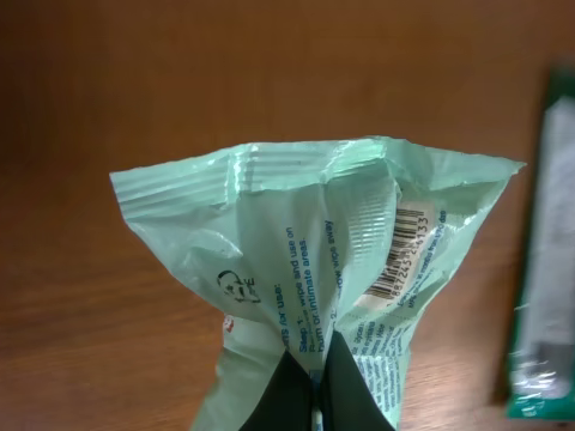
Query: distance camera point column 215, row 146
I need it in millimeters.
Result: Approx. 258 millimeters.
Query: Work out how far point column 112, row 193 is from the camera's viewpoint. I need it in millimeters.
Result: Approx. 245 millimeters.
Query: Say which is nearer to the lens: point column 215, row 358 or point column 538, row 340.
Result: Point column 215, row 358.
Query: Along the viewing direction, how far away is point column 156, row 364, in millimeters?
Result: Approx. 248 millimeters.
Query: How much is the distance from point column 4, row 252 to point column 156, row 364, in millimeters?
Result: Approx. 108 millimeters.
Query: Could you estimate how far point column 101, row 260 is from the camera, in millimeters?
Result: Approx. 243 millimeters.
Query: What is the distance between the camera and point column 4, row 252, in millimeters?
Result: Approx. 232 millimeters.
